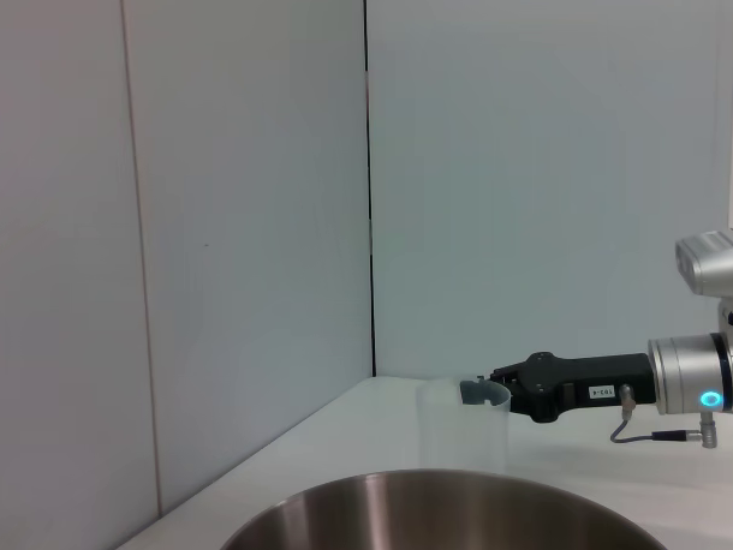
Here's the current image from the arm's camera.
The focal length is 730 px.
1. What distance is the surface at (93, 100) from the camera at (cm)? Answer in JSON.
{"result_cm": 51.2}
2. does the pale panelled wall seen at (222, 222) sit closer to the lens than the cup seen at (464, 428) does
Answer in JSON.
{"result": false}
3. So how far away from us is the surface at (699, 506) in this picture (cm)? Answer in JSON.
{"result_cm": 58.2}
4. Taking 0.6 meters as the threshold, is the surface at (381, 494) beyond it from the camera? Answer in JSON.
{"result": false}
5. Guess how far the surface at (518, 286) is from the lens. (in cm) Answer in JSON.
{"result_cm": 86.4}
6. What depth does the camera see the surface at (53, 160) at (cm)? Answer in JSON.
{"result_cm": 48.3}
